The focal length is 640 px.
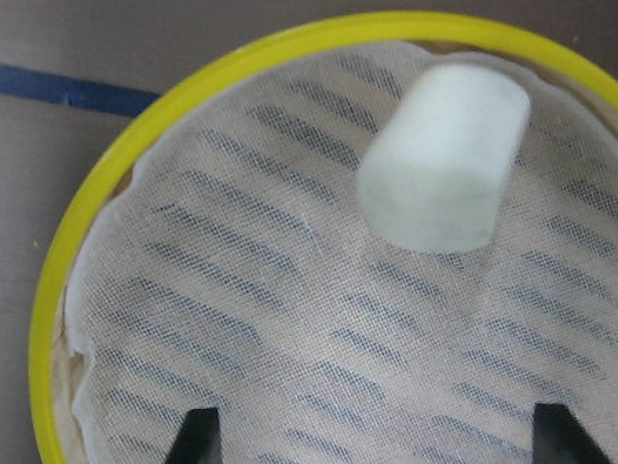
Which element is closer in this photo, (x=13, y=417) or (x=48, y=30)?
(x=48, y=30)

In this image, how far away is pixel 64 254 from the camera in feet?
0.587

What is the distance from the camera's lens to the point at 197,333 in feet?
0.735

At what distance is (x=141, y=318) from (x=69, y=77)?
0.088m

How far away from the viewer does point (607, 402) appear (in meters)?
0.239

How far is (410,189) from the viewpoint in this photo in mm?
219

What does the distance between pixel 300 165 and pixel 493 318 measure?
0.090 metres

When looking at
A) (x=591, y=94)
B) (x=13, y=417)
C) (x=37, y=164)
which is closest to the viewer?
(x=591, y=94)

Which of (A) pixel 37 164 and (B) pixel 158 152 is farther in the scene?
(A) pixel 37 164

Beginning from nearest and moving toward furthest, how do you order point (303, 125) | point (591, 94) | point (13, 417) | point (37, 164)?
point (591, 94) < point (303, 125) < point (37, 164) < point (13, 417)

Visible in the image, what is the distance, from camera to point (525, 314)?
233 millimetres

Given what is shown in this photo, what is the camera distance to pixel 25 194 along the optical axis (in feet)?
0.765

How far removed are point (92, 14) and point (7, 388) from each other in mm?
144

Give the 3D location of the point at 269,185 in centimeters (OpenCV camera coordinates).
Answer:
(-1.3, -1.6, 21.4)

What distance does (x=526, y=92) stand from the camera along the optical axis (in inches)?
8.11

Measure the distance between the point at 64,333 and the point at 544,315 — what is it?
0.165 m

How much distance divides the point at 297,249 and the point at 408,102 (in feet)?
0.205

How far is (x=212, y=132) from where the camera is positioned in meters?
0.207

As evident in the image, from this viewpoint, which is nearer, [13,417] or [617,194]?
[617,194]

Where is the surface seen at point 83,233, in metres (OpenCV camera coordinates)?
(-0.062, 0.000, 0.178)

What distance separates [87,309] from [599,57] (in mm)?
206

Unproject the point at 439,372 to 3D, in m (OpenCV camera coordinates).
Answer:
(0.048, 0.052, 0.236)

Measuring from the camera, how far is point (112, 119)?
0.229 m
